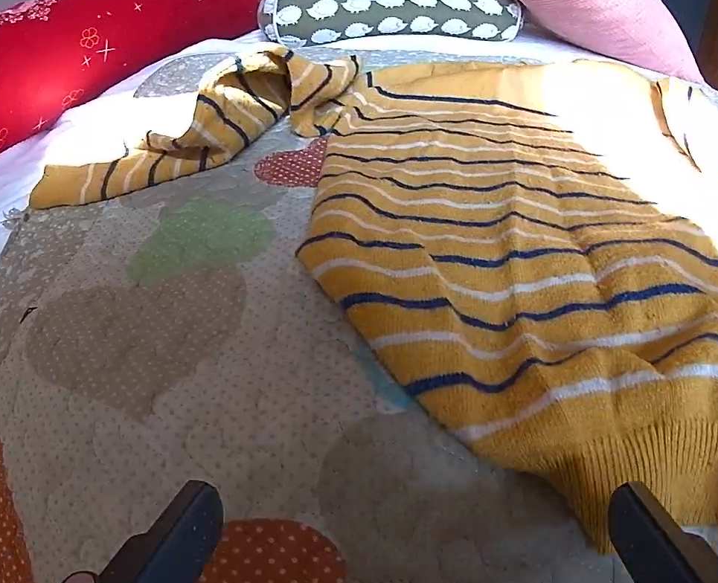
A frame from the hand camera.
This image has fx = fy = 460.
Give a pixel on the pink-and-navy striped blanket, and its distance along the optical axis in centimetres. No pink-and-navy striped blanket visible
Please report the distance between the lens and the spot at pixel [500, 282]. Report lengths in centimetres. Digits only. 20.8
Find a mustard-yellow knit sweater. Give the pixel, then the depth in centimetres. [539, 268], 20.4 cm
